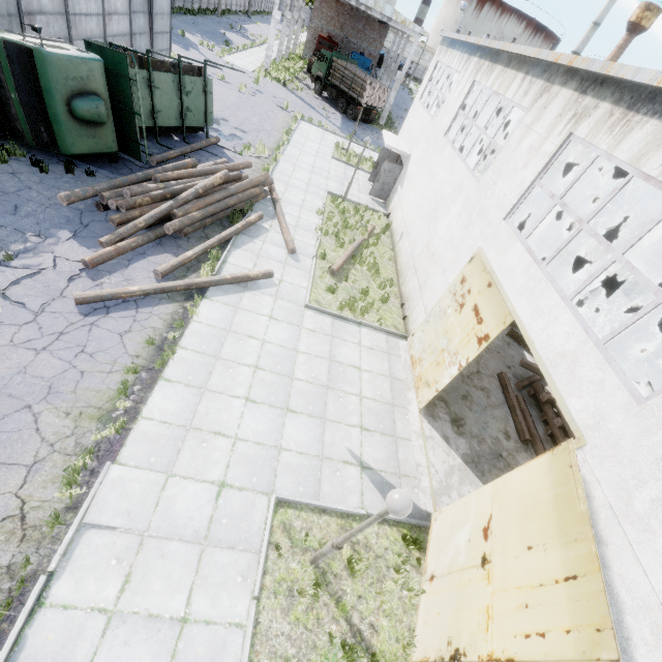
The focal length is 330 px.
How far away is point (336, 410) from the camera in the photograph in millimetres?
8688

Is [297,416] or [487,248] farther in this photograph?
[487,248]

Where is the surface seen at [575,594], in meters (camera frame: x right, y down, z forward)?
(2.75, 2.96, 3.72)

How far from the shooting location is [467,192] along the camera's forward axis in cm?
1068

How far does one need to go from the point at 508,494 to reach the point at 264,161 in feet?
60.9

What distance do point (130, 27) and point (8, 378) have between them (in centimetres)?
2217

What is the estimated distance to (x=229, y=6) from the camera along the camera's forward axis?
180ft

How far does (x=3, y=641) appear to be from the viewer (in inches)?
171

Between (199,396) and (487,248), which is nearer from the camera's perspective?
(199,396)

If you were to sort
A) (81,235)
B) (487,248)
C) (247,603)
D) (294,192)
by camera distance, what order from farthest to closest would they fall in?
1. (294,192)
2. (81,235)
3. (487,248)
4. (247,603)

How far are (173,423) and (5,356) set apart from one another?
3589mm

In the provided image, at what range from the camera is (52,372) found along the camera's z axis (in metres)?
6.82

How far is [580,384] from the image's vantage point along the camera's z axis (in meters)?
5.21

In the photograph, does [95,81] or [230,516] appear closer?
[230,516]

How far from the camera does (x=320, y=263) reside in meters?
13.2

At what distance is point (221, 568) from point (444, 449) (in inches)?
235

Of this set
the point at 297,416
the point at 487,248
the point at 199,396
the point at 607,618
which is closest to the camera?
the point at 607,618

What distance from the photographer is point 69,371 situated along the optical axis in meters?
6.96

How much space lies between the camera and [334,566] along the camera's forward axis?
6258mm

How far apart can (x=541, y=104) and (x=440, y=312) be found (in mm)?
5741

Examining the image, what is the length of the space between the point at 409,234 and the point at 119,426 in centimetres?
1280

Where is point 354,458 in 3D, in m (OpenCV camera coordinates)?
(0.56, 3.06, 7.92)

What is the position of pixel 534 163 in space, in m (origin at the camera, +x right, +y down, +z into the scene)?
(4.84, -3.98, 7.89)
